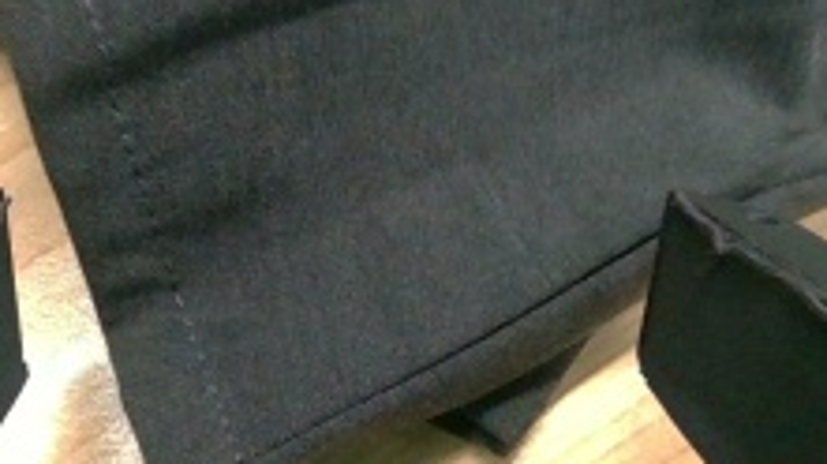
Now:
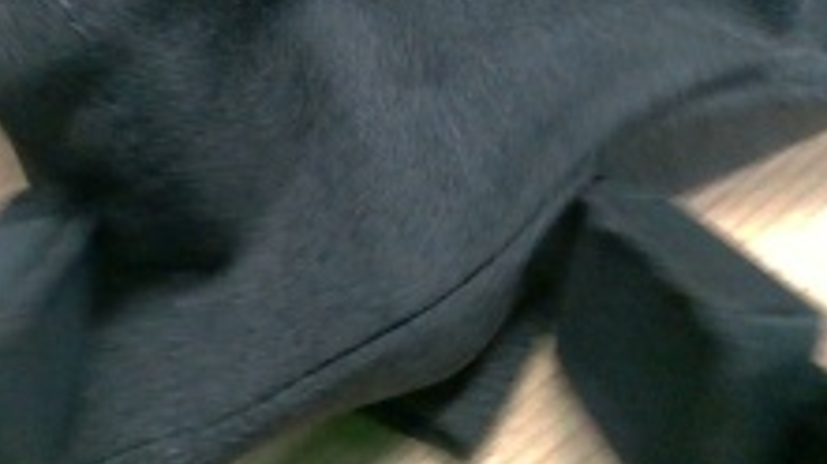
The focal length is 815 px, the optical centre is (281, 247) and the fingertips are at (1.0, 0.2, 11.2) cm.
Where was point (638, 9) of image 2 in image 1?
[667, 85]
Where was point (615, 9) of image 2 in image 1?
[648, 86]
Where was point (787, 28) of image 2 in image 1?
[796, 98]
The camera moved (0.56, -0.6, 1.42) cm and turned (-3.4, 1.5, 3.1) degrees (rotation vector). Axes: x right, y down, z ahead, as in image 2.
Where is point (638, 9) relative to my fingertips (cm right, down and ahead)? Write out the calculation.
In image 1: (667, 85)
Lens distortion: too large to triangulate
Depth by eye ≈ 10.3 cm
Right of the camera = (x − centre x) × depth ÷ focal length = (638 − 281) × 10.3 ÷ 815 = 4.5 cm
Down from the camera = (y − centre y) × depth ÷ focal length = (9 − 247) × 10.3 ÷ 815 = -3.0 cm
From the fingertips = (right, down, depth) − fingertips = (4.5, -3.0, 10.3) − (1.0, 0.2, 11.2) = (3.5, -3.2, -0.9) cm
Would the fingertips close on that exact spot? no
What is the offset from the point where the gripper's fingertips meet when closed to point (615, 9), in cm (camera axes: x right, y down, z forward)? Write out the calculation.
In image 1: (648, 86)
Lens distortion: small
With the camera's turn undone = (648, 86) rotated by (3.4, -1.5, -3.1) degrees = (617, 18)
Disparity in y = 18 − 9 = 9 px, too small to triangulate
Depth by eye ≈ 10.3 cm
Right of the camera = (x − centre x) × depth ÷ focal length = (615 − 281) × 10.3 ÷ 815 = 4.2 cm
Down from the camera = (y − centre y) × depth ÷ focal length = (9 − 247) × 10.3 ÷ 815 = -3.0 cm
From the fingertips = (right, down, depth) − fingertips = (4.2, -3.0, 10.3) − (1.0, 0.2, 11.2) = (3.2, -3.2, -0.9) cm
Would the fingertips close on that exact spot? no
